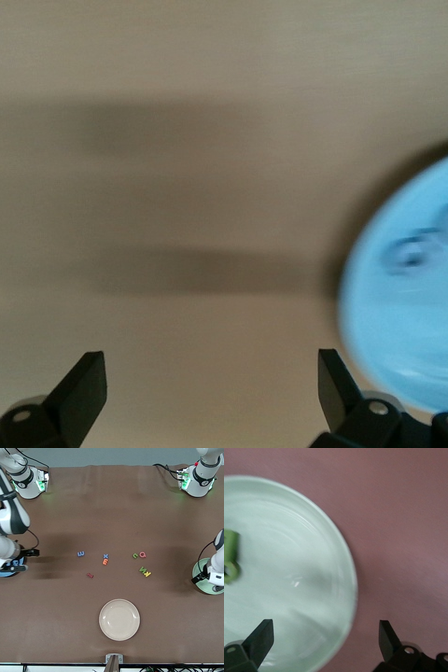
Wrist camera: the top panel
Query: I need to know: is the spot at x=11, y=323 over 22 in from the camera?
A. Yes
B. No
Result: B
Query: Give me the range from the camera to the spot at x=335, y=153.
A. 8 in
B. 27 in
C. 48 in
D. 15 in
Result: A
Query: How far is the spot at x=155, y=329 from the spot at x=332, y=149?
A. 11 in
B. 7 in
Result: B
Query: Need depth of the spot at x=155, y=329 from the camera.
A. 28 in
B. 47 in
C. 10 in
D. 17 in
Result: C
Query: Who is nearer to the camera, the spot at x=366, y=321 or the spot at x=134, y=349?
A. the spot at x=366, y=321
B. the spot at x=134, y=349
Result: A
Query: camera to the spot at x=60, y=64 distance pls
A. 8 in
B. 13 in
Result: A
